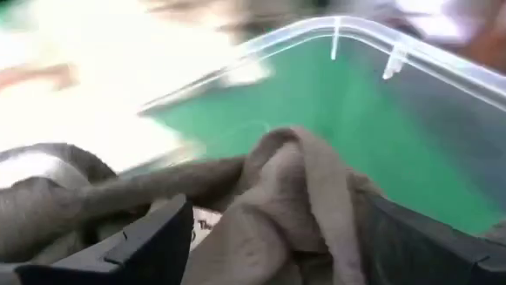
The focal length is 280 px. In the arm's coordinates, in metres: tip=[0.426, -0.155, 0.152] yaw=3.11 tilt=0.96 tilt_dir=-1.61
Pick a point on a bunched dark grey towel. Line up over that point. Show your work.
Bunched dark grey towel: pixel (300, 209)
Spot straight below the gripper: (275, 214)
Offset right in the picture ≈ 0.011 m
Offset up in the picture ≈ 0.002 m
Picture right, in the arm's axes = (cos(yaw), sin(yaw)) = (cos(3.11), sin(3.11)) = (-1.000, 0.032)
Picture up, in the arm's axes = (-sin(yaw), cos(yaw)) = (-0.032, -1.000)
Move = offset right · picture right + offset up · picture up = 0.011 · (-1.000, 0.032) + 0.002 · (-0.032, -1.000) = (-0.011, -0.002) m
Target = tip + move = (0.426, -0.155) + (-0.011, -0.002) = (0.415, -0.157) m
Distance to move = √((-0.011)² + (-0.002)²) = 0.011 m
Lined up before moving (within 0.02 m)? 0.011 < 0.02, so yes
